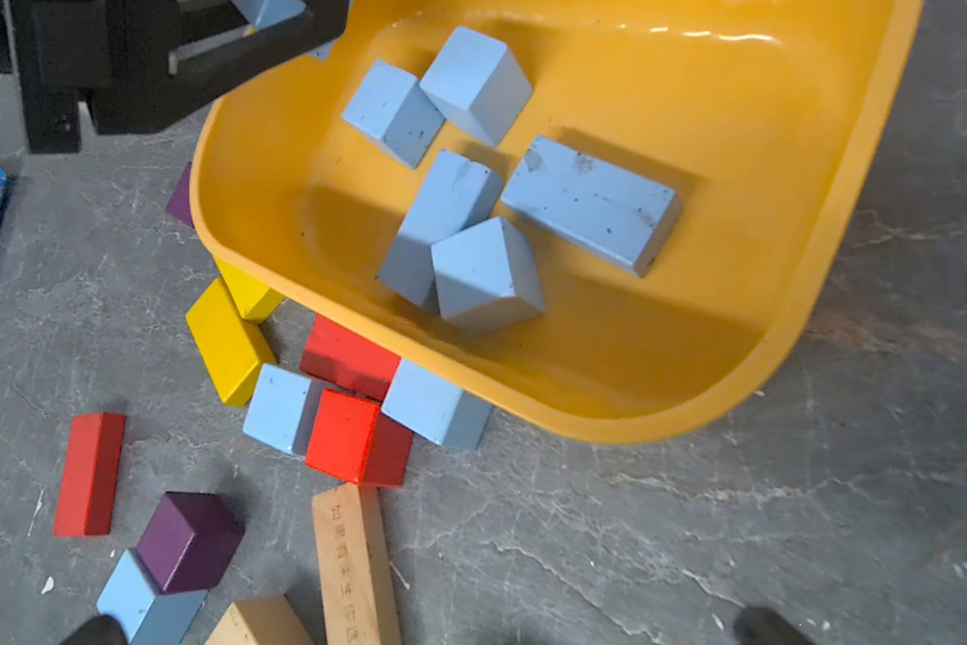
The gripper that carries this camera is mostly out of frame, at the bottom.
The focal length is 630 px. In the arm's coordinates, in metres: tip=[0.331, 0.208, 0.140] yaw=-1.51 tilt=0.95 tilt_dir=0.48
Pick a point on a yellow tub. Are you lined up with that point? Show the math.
Yellow tub: at (899, 20)
Going straight down, the gripper lands at: (633, 595)
Gap right in the picture: about 0.091 m
Gap up in the picture: about 0.122 m
Picture right, in the arm's axes = (cos(yaw), sin(yaw)) = (cos(-1.51), sin(-1.51)) = (0.061, -0.998)
Picture up, in the arm's axes = (-sin(yaw), cos(yaw)) = (0.998, 0.061)
Move = gap right * picture right + gap up * picture up = 0.091 * (0.061, -0.998) + 0.122 * (0.998, 0.061) = (0.127, -0.083) m
Goal = tip + move = (0.331, 0.208) + (0.127, -0.083) = (0.458, 0.125) m
Distance to move = sqrt(0.127^2 + (-0.083)^2) = 0.152 m
Lined up (within 0.02 m)? 0.152 >= 0.02, so no
